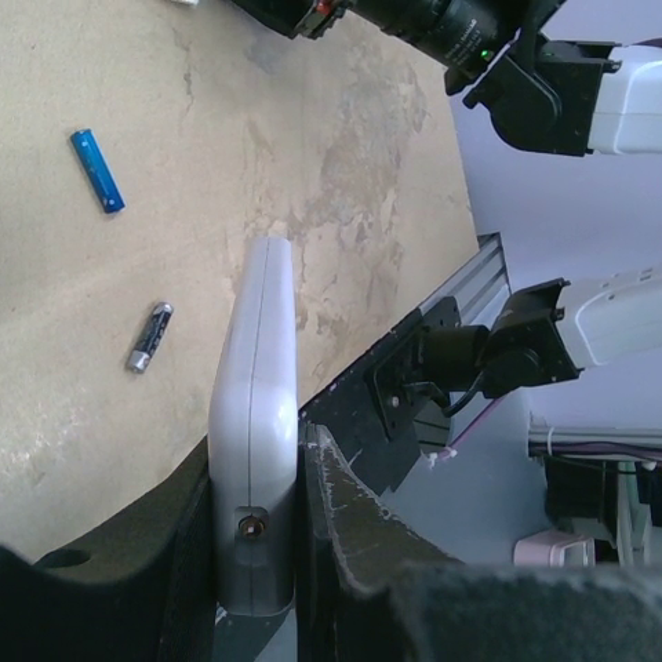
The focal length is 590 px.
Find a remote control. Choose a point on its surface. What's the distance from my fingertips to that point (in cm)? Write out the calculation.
Where the fingertips would meet: at (269, 433), depth ≈ 14.8 cm
Remote control: at (255, 400), depth ≈ 10.7 cm
Forward = object depth - fingertip depth = 10.7 - 14.8 = -4.1 cm
Right of the fingertips ≈ 0.0 cm
Down from the fingertips ≈ -1.3 cm
Distance = √(forward² + right² + down²) = √((-4.1)² + 0.0² + (-1.3)²) = 4.3 cm
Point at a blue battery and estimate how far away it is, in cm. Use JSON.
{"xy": [97, 170], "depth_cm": 30.3}
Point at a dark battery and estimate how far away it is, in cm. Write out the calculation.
Location: (149, 337)
Edges: (133, 371), (168, 302)
Size in the image = √((168 - 133)² + (371 - 302)²) = 77 px
Real size ≈ 4.4 cm
Depth = focal length · real size / size in the image = 590 · 4.4 / 77 = 33.7 cm
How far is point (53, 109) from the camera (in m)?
0.293
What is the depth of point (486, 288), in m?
0.759
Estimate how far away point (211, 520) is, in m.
0.108
